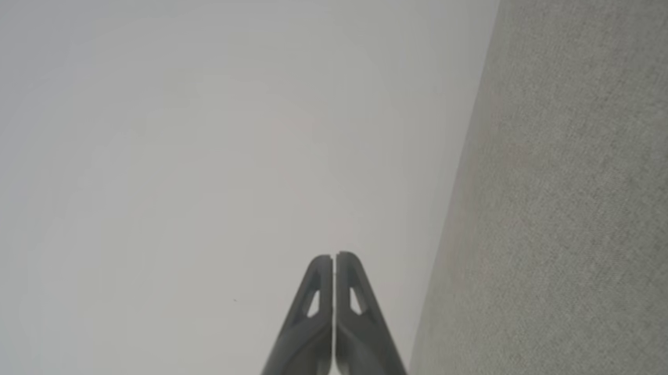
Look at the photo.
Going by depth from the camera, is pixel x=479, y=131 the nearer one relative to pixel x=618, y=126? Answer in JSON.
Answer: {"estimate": false}
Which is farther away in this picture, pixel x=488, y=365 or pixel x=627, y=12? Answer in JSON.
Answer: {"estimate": "pixel x=488, y=365"}
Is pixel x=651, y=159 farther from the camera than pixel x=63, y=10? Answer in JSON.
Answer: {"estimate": false}
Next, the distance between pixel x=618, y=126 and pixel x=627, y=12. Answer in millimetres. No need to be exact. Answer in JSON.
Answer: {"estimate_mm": 53}
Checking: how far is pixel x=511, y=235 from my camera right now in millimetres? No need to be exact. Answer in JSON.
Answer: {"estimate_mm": 274}
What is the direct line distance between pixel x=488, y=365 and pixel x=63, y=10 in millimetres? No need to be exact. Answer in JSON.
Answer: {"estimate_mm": 557}
